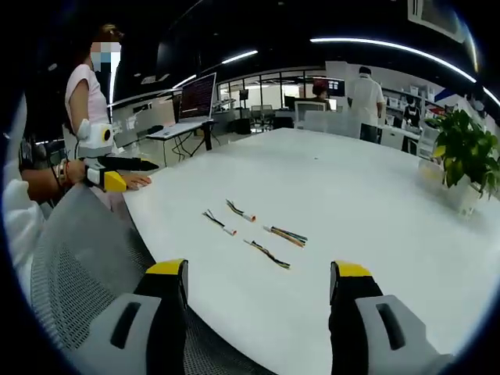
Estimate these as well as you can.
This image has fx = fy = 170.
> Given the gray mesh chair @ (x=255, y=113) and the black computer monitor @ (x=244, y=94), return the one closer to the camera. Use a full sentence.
Of the two, the gray mesh chair @ (x=255, y=113) and the black computer monitor @ (x=244, y=94), the one nearest the camera is the black computer monitor.
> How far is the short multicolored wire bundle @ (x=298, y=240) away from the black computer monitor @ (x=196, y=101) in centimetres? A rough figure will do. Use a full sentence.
Measured in 3D, the distance from the short multicolored wire bundle @ (x=298, y=240) to the black computer monitor @ (x=196, y=101) is 83 centimeters.
